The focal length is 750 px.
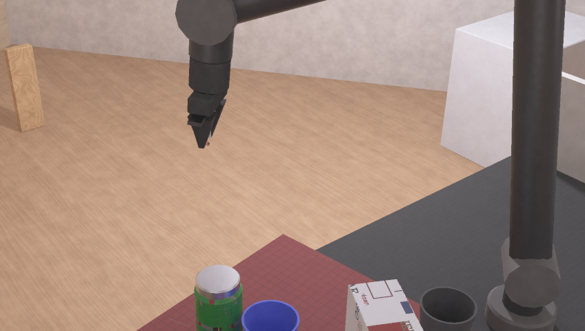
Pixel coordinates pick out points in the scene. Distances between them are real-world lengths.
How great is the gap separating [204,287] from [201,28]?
34.9cm

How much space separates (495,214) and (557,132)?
465 millimetres

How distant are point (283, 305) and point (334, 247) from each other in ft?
0.943

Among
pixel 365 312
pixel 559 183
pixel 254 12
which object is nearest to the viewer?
pixel 365 312

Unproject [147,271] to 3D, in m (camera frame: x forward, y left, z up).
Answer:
(2.470, 0.478, -0.349)

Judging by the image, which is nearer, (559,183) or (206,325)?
(206,325)

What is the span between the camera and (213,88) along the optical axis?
1.047m

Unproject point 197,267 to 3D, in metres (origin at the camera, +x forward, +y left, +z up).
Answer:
(2.490, 0.315, -0.340)

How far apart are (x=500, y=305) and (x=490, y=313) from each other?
0.75 inches

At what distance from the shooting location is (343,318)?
1.171 meters

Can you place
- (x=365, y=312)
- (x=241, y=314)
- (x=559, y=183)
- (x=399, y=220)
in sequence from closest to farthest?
1. (x=365, y=312)
2. (x=241, y=314)
3. (x=399, y=220)
4. (x=559, y=183)

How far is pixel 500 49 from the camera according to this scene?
112.11 inches

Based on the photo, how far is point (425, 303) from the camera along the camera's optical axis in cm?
106.1

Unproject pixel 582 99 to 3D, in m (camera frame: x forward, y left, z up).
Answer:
(1.487, -0.575, 0.131)

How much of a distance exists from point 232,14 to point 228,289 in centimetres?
36.8

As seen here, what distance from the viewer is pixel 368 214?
278.5 centimetres

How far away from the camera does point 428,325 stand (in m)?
1.022

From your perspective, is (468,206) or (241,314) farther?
(468,206)

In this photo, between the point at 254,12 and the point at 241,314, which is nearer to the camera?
the point at 254,12

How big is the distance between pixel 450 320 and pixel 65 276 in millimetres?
1667

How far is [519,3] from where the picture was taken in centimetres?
91.9

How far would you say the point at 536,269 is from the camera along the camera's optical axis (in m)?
1.074

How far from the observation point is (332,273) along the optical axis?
1.269m
